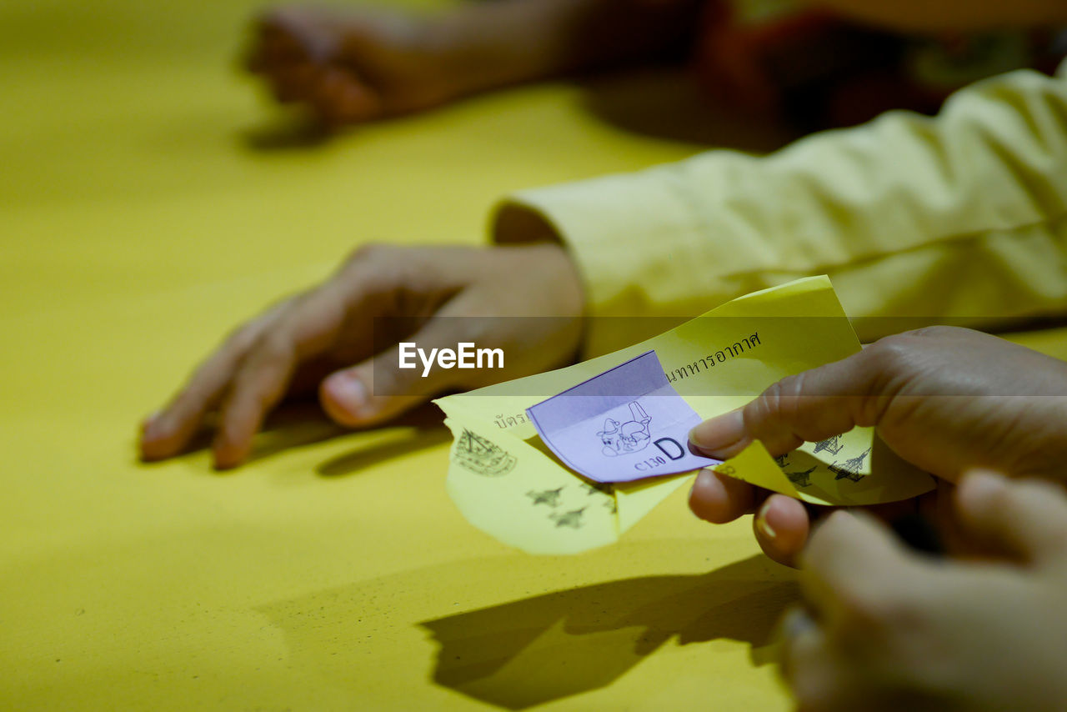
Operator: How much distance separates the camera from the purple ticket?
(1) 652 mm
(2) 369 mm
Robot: (2)
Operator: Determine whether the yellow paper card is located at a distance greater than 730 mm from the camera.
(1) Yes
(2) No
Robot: (2)
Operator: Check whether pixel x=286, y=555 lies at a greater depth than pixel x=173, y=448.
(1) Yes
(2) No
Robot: (2)
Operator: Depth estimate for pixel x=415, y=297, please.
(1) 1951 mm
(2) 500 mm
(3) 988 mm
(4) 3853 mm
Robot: (2)
